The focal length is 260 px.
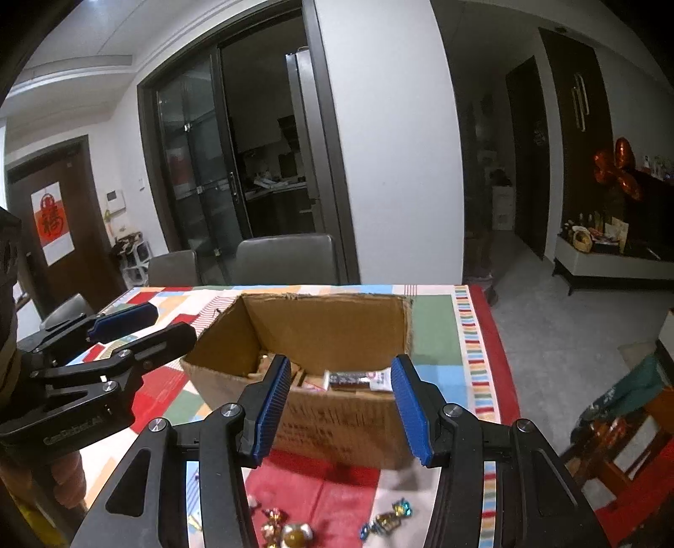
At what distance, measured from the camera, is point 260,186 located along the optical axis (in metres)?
3.400

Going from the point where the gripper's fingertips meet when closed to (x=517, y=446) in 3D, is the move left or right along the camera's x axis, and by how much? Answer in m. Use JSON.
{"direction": "right", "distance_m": 0.055}

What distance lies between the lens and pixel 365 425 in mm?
191

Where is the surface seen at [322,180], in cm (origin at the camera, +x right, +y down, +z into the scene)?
(-11.0, -65.3, 144.6)

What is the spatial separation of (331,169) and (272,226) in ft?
8.472

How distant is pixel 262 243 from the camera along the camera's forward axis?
79.4 centimetres

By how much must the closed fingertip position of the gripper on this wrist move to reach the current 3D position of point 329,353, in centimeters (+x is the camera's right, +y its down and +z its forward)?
(-1.7, 5.2, 23.1)

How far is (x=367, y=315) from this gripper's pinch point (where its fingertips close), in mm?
187

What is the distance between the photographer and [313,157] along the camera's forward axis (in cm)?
144.3

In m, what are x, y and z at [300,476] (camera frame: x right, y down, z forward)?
(-0.049, 0.224, 0.251)

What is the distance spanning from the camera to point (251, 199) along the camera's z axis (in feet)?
10.383

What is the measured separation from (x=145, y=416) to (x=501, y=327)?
5.739 ft

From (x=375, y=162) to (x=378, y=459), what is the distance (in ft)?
4.106

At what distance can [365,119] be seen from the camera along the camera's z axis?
1.069 meters

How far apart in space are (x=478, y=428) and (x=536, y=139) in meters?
2.991

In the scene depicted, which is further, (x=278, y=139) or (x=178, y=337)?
(x=278, y=139)

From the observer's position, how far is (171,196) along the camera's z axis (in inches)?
66.01

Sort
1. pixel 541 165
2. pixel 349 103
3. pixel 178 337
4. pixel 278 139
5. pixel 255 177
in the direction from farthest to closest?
1. pixel 255 177
2. pixel 278 139
3. pixel 541 165
4. pixel 349 103
5. pixel 178 337

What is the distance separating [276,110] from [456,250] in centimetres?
320.3

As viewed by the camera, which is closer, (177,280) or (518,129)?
(177,280)

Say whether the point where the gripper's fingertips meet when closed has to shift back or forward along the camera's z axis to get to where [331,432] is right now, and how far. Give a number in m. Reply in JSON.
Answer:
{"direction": "forward", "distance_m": 0.083}

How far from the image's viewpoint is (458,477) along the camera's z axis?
0.168ft

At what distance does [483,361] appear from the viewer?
0.362m

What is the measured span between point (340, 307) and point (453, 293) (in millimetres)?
347

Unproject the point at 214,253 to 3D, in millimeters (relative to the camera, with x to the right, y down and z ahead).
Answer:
(-998, -293, 1863)

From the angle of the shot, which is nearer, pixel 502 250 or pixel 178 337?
pixel 178 337

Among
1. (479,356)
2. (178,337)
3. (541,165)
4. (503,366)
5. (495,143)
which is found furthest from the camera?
(495,143)
